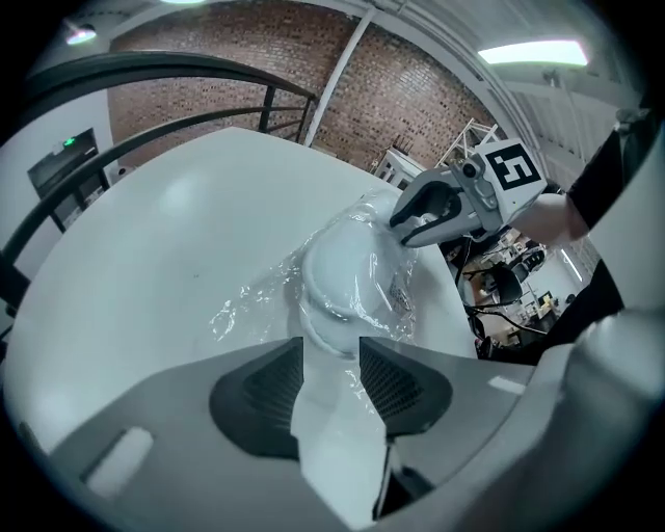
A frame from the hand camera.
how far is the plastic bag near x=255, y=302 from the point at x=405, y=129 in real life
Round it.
283cm.
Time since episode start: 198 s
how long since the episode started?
198 s
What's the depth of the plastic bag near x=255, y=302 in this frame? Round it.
13cm.
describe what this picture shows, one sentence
A fisheye view from a gripper over a white table, facing a clear plastic bag with rounded white contents while a second gripper with a black-and-white marker reaches in from the right.
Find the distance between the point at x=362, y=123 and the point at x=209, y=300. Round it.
271cm.
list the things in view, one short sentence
A white table, a clear plastic bag with something white inside, two grippers, a black railing, a brick wall and ceiling lights.
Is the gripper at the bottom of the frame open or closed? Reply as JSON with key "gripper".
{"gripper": "open"}
